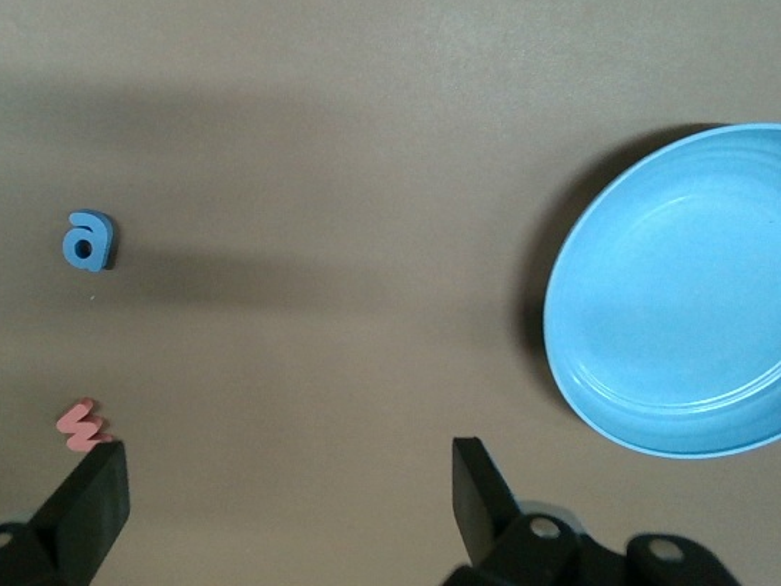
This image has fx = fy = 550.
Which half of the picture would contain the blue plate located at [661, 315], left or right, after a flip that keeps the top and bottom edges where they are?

left

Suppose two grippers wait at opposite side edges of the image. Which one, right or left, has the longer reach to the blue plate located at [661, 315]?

left

